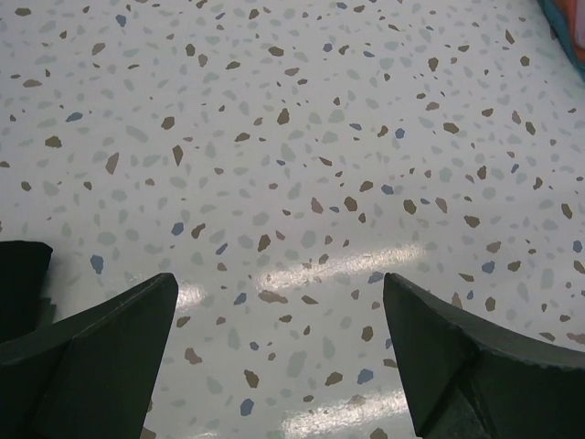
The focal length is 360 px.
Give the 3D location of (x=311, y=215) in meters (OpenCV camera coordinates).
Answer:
(0.015, -0.008, 0.409)

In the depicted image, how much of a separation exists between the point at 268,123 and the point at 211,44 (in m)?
0.142

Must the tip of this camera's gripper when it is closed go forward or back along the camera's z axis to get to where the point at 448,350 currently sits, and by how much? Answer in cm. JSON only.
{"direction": "back", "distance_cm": 6.1}

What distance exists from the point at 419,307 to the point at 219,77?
430 millimetres

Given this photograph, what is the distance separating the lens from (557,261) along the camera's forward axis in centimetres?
41.8

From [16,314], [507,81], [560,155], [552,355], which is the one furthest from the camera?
[507,81]

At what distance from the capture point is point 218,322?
0.364 metres

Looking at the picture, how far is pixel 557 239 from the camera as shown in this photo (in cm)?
42.7

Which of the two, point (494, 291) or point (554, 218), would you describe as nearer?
point (494, 291)

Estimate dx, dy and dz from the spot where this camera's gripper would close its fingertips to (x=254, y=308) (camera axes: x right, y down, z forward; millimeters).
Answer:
(-38, 65, 224)

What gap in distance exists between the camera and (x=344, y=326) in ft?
1.226

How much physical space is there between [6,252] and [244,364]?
247mm

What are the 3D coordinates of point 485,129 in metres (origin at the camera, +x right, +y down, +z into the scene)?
(0.248, -0.123, 0.467)

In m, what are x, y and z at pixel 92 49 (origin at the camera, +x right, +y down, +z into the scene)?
(-0.264, -0.221, 0.452)

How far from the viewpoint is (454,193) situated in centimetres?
43.4

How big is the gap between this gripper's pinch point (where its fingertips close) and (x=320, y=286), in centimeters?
24.3

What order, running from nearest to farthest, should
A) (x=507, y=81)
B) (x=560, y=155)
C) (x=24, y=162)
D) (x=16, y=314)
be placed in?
1. (x=16, y=314)
2. (x=24, y=162)
3. (x=560, y=155)
4. (x=507, y=81)

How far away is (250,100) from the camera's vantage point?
17.66 inches

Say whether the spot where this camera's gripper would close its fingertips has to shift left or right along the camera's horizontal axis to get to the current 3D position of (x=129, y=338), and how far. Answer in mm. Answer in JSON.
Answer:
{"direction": "left", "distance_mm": 42}

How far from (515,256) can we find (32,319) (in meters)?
0.510

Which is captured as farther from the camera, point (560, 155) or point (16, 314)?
point (560, 155)

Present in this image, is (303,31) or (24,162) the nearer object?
(24,162)

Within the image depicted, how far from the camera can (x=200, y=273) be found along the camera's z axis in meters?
0.378

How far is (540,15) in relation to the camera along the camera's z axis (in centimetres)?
54.0

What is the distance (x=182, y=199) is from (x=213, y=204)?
3.5 cm

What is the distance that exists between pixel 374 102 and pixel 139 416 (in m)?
0.440

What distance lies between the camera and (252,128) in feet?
1.433
